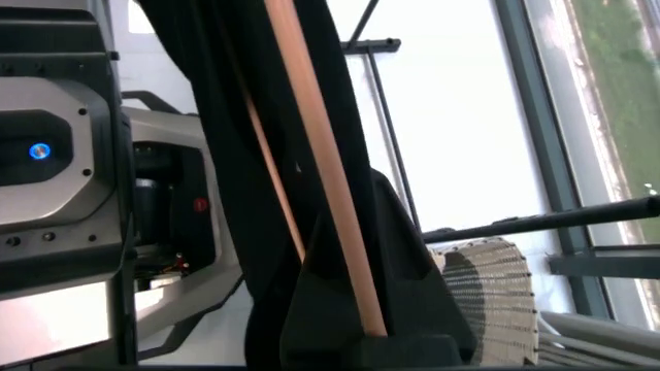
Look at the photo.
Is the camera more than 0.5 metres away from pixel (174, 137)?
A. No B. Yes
B. Yes
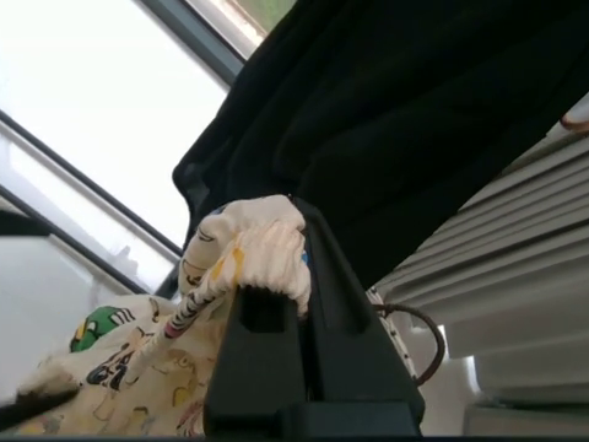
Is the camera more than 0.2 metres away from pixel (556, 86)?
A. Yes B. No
A. Yes
